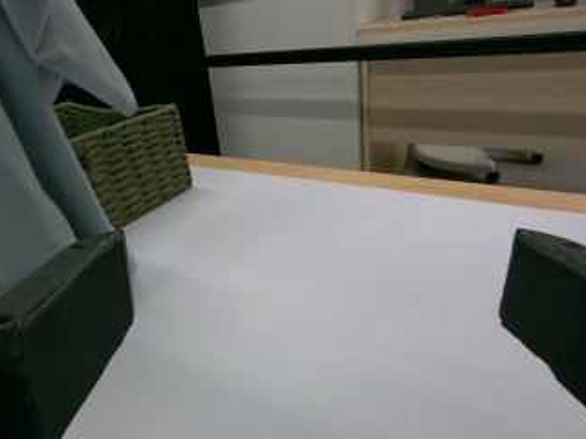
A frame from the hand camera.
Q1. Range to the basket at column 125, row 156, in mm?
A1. 466 mm.

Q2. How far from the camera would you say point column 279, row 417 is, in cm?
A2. 23.3 cm.

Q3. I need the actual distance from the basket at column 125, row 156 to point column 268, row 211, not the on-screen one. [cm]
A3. 18.2 cm.

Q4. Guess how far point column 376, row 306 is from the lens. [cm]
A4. 31.1 cm.

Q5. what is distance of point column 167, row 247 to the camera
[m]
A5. 0.424 m.

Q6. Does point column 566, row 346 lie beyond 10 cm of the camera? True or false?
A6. False.

